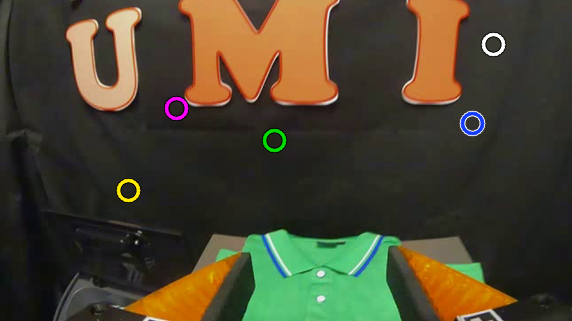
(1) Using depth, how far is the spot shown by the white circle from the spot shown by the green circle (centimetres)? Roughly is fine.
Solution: 65
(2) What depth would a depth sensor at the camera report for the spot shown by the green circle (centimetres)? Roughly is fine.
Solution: 72
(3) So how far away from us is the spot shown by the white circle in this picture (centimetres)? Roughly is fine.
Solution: 54
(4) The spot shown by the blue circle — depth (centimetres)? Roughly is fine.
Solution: 65
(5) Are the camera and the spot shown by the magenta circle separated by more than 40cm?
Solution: Yep.
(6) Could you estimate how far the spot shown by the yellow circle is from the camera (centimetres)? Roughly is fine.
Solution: 86
